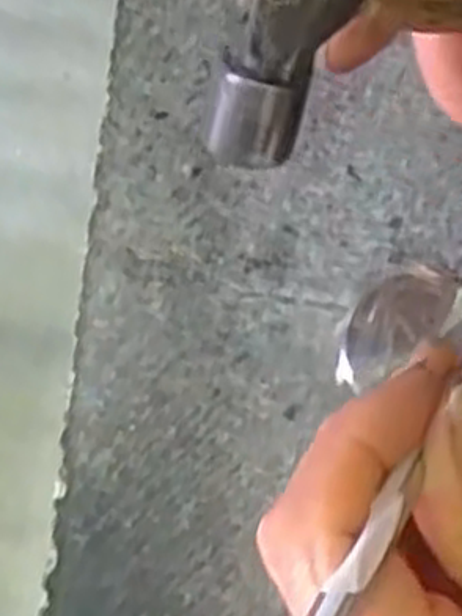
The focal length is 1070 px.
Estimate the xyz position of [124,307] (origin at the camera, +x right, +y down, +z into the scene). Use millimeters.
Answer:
(-25, 0, 256)

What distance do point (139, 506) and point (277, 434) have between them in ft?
0.116

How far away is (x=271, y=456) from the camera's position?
0.250 metres

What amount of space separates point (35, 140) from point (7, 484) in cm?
10.0

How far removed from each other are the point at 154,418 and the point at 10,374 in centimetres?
7.3

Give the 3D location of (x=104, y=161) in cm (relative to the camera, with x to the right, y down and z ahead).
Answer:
(-3.1, -3.6, 26.3)

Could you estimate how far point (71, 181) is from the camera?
31.7 cm

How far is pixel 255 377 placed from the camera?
0.253 metres

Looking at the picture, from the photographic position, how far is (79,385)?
25.3cm

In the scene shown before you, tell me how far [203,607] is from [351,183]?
0.105 m

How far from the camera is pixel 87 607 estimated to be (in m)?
0.245

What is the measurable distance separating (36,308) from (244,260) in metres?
0.081

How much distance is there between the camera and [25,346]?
311mm

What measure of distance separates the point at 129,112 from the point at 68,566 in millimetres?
109

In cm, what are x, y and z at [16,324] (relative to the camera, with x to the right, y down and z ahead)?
(-6.2, 0.4, 31.2)

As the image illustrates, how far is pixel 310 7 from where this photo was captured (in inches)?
7.12

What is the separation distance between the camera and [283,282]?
0.845 feet

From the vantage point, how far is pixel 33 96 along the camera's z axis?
1.062 feet
